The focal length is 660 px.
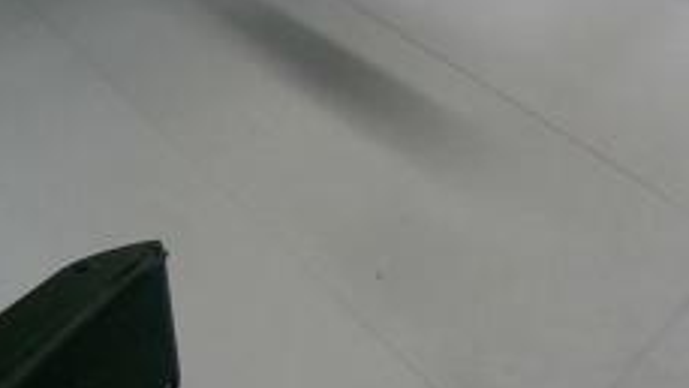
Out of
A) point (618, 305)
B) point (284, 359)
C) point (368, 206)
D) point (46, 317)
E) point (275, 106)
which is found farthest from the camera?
point (275, 106)

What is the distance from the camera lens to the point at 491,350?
0.185 meters

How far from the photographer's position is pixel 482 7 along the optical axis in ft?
0.852

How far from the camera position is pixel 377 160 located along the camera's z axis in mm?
233

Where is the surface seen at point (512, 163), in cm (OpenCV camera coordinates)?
(5.7, -1.0, 21.7)

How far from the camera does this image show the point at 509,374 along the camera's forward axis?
18.0 cm

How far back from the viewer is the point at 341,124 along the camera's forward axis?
24.7cm

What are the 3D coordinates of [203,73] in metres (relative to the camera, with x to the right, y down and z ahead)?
(-0.056, -0.049, 0.280)

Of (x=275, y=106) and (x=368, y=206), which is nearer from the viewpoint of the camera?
(x=368, y=206)

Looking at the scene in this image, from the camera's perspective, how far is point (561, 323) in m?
0.183

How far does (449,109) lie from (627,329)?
0.331 ft

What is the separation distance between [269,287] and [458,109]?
0.091m

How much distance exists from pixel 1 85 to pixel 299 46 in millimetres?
135

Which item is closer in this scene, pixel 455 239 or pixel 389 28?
pixel 455 239

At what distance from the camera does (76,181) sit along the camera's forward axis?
26.6 cm

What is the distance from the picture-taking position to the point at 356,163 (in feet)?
0.771

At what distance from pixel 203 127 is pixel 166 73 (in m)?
0.037

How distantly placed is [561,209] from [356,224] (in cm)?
6.8

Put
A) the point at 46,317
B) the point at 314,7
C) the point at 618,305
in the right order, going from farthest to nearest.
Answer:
1. the point at 314,7
2. the point at 618,305
3. the point at 46,317

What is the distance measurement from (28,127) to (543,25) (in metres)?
0.212

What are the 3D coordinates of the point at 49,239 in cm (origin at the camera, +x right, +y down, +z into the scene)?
(-10.6, 1.7, 25.4)

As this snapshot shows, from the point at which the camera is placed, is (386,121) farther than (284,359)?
Yes

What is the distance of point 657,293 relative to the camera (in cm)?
18.0
